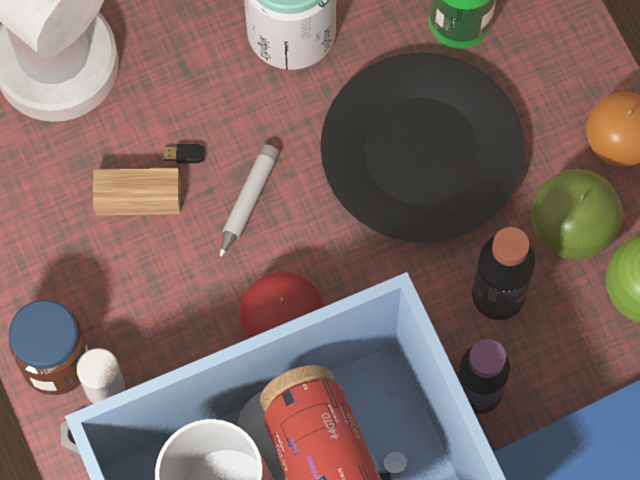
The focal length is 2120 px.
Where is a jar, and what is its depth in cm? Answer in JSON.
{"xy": [47, 346], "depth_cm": 178.5}
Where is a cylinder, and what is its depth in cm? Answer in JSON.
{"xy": [100, 375], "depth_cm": 180.8}
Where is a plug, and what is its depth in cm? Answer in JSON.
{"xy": [185, 153], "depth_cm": 193.5}
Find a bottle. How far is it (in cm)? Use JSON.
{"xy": [484, 375], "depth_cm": 176.6}
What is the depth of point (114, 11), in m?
1.99
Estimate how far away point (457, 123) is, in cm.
194.8
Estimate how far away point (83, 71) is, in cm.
193.3
